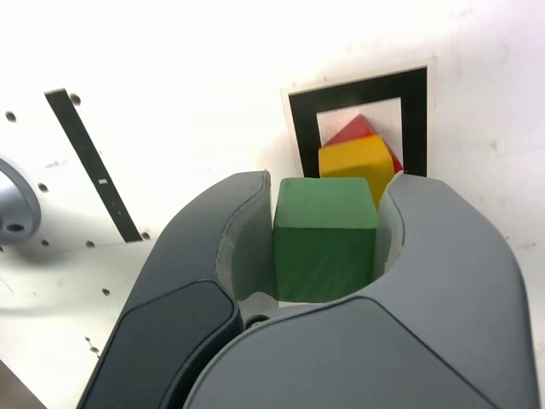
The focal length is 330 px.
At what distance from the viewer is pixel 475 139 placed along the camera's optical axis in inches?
9.80

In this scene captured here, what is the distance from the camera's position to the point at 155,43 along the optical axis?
0.237 metres

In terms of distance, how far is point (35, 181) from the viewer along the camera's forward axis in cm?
30.8

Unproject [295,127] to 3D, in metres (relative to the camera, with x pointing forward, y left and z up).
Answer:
(0.258, -0.019, 0.060)

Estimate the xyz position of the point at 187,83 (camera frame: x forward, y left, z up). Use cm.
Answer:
(24.9, 6.2, 9.2)

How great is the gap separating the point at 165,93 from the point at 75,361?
40.8 centimetres

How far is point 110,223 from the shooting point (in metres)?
0.324

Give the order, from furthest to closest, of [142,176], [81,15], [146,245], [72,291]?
[72,291]
[146,245]
[142,176]
[81,15]

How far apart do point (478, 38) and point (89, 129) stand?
29.7 centimetres

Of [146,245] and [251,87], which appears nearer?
[251,87]

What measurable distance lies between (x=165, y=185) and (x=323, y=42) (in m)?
0.174

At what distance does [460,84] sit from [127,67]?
24.2 centimetres

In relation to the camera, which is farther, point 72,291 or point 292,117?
point 72,291

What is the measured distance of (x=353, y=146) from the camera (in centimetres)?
20.6

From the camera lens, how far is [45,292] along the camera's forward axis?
0.386 metres

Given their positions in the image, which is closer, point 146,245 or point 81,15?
point 81,15

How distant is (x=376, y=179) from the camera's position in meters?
0.182

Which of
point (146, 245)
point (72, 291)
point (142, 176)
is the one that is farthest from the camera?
point (72, 291)

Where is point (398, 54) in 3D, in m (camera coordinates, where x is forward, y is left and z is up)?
(0.225, -0.088, 0.103)

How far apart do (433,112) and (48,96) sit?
0.983 ft

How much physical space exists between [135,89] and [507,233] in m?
0.332

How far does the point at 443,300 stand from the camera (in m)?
0.061

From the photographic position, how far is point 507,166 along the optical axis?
0.842 ft
